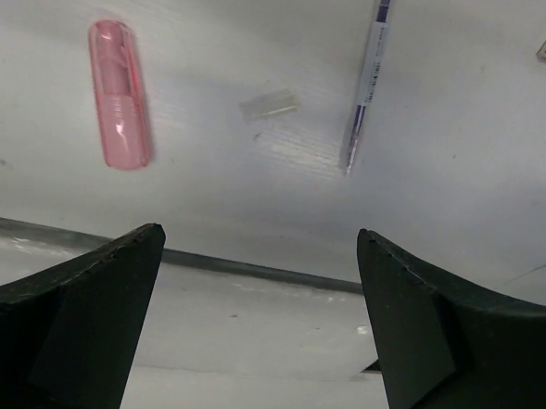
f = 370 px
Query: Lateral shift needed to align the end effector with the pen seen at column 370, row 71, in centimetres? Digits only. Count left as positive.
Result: -6.4
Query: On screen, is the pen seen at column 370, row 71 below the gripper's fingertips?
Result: no
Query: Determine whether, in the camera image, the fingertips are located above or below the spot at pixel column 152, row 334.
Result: above
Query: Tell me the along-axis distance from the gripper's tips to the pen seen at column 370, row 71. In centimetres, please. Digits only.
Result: 11.4
